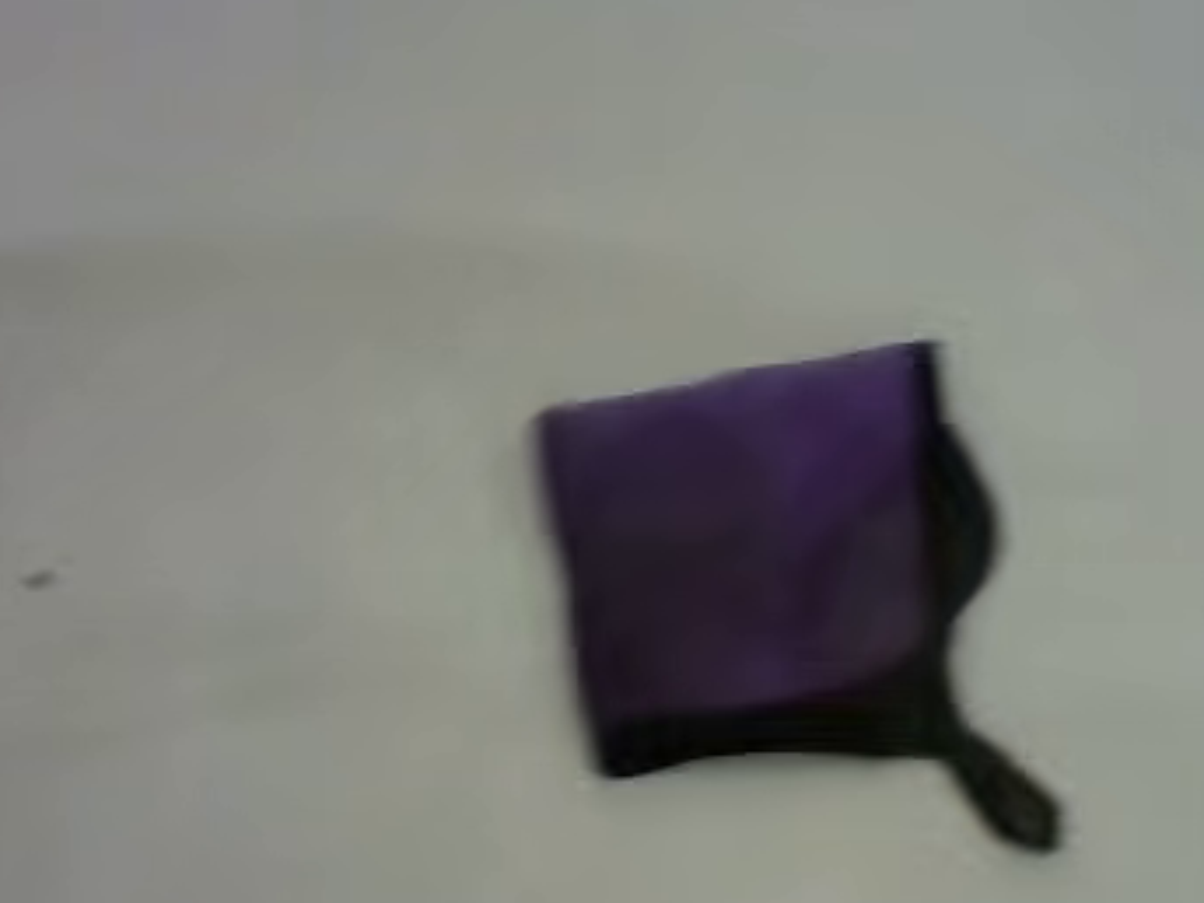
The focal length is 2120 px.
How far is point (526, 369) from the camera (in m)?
0.614
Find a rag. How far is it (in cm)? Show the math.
Position in the image: (750, 547)
Endpoints: (576, 674), (975, 595)
Span in the image = √((975 − 576)² + (674 − 595)²) = 407 px
True span ≈ 11.1 cm
Depth = focal length × true span / span in the image = 2120 × 11.1 / 407 = 57.8 cm
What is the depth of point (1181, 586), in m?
0.592
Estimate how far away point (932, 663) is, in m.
0.567
